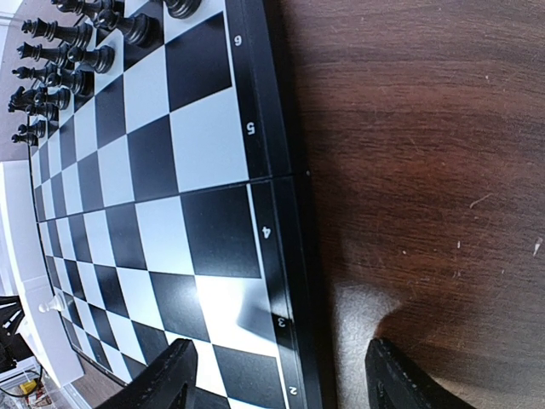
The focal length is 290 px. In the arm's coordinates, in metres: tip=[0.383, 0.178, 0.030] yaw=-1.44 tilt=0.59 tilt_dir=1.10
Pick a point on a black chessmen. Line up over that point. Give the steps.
Black chessmen: pixel (99, 59)
Spot straight below the gripper: (285, 354)
Gap right in the picture ≈ -0.096 m
Gap up in the picture ≈ 0.128 m
Picture right, in the arm's axes = (cos(yaw), sin(yaw)) = (cos(-1.44), sin(-1.44)) = (0.130, -0.991)
Picture up, in the arm's axes = (-sin(yaw), cos(yaw)) = (0.991, 0.130)
Move = gap right × picture right + gap up × picture up = -0.096 × (0.130, -0.991) + 0.128 × (0.991, 0.130) = (0.114, 0.112) m
Goal = tip + move = (0.383, 0.178) + (0.114, 0.112) = (0.497, 0.290) m
Length of the move = √(0.114² + 0.112²) = 0.160 m
Lined up before the move (within 0.02 m)? 0.160 ≥ 0.02, so no
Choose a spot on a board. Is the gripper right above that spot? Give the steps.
Board: pixel (169, 172)
Spot straight below the gripper: (285, 354)
Gap right in the picture ≈ -0.049 m
Gap up in the picture ≈ 0.066 m
Picture right, in the arm's axes = (cos(yaw), sin(yaw)) = (cos(-1.44), sin(-1.44)) = (0.130, -0.991)
Picture up, in the arm's axes = (-sin(yaw), cos(yaw)) = (0.991, 0.130)
Move = gap right × picture right + gap up × picture up = -0.049 × (0.130, -0.991) + 0.066 × (0.991, 0.130) = (0.059, 0.057) m
Goal = tip + move = (0.383, 0.178) + (0.059, 0.057) = (0.442, 0.235) m
Length of the move = √(0.059² + 0.057²) = 0.082 m
Lined up (within 0.02 m)? 0.082 ≥ 0.02, so no
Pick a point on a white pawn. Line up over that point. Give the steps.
White pawn: pixel (57, 304)
Spot straight below the gripper: (285, 354)
Gap right in the picture ≈ -0.235 m
Gap up in the picture ≈ -0.046 m, after correcting for the viewing angle (in raw pixels, the point is above the landing spot)
Picture right, in the arm's axes = (cos(yaw), sin(yaw)) = (cos(-1.44), sin(-1.44)) = (0.130, -0.991)
Picture up, in the arm's axes = (-sin(yaw), cos(yaw)) = (0.991, 0.130)
Move = gap right × picture right + gap up × picture up = -0.235 × (0.130, -0.991) + (-0.046) × (0.991, 0.130) = (-0.076, 0.227) m
Goal = tip + move = (0.383, 0.178) + (-0.076, 0.227) = (0.307, 0.405) m
Length of the move = √((-0.076)² + 0.227²) = 0.239 m
Lined up before the move (within 0.02 m)? 0.239 ≥ 0.02, so no
